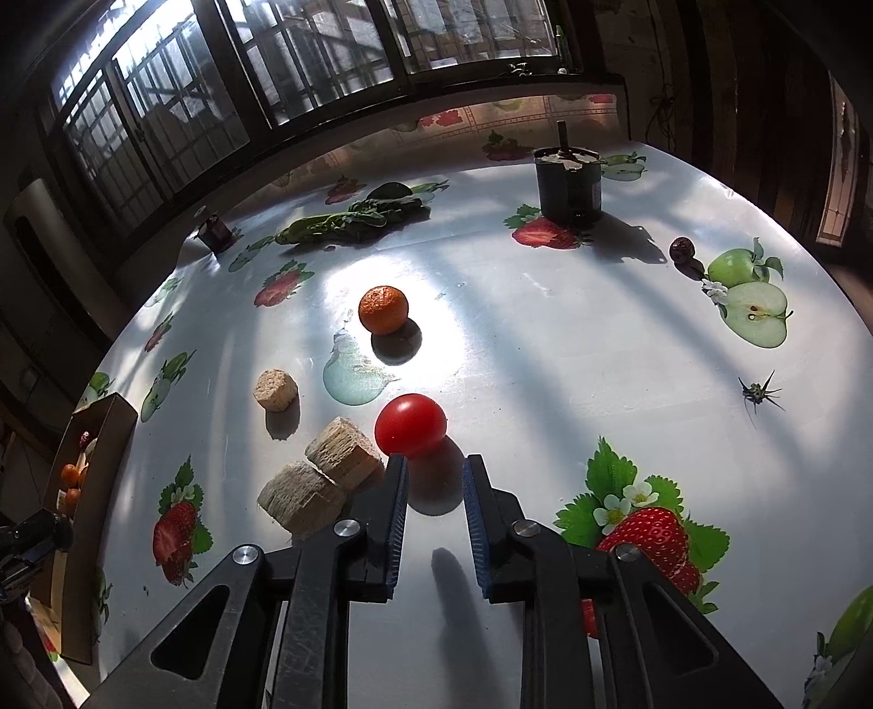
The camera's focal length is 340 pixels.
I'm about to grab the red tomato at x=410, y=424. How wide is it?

It's about 3.1 cm across.

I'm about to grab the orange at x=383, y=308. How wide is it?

It's about 3.1 cm across.

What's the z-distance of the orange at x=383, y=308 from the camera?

It's 20.1 cm away.

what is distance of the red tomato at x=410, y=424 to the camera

Close to 14.1 cm.

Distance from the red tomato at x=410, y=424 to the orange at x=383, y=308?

Somewhere around 8.8 cm.

